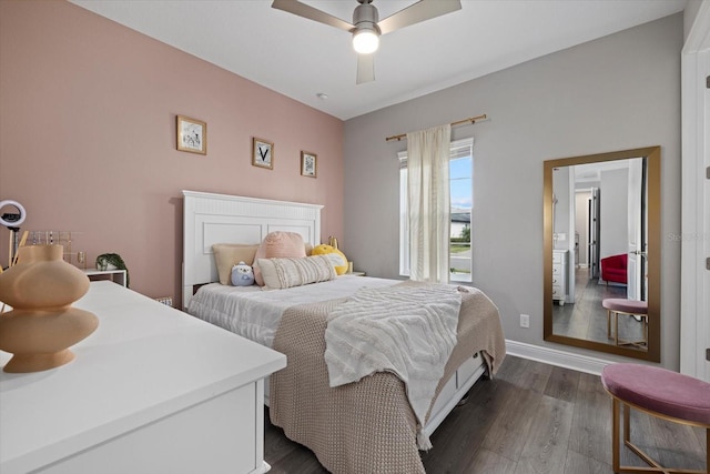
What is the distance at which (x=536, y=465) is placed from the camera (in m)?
1.58

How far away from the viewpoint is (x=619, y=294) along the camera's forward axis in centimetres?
260

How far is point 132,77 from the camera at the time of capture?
2527mm

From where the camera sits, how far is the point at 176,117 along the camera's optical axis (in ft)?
9.09

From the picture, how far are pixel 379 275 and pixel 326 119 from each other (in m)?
2.18

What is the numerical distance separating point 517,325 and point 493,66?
98.6 inches

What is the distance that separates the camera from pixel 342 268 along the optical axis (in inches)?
133

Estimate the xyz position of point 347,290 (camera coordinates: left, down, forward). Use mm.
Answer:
(57, 422, 2508)

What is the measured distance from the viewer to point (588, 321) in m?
2.72

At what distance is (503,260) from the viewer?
3102mm

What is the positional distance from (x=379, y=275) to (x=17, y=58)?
3612 millimetres

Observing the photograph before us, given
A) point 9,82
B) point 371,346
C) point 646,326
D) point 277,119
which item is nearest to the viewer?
point 371,346

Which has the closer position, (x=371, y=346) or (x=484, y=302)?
(x=371, y=346)

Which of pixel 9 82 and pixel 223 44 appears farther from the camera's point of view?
pixel 223 44

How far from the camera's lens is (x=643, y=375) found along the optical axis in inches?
59.3

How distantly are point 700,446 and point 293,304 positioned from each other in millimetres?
2376

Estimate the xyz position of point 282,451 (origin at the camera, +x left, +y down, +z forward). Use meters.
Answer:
(0.39, 1.15, 1.70)

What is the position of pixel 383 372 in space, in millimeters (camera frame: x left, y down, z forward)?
(-121, 577, 1350)

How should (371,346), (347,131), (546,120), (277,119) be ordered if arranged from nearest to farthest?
(371,346)
(546,120)
(277,119)
(347,131)

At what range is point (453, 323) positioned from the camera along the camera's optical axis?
184 cm

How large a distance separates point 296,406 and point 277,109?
10.2 feet

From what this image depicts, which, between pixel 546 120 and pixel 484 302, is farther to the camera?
pixel 546 120

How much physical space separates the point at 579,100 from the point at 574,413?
2434mm
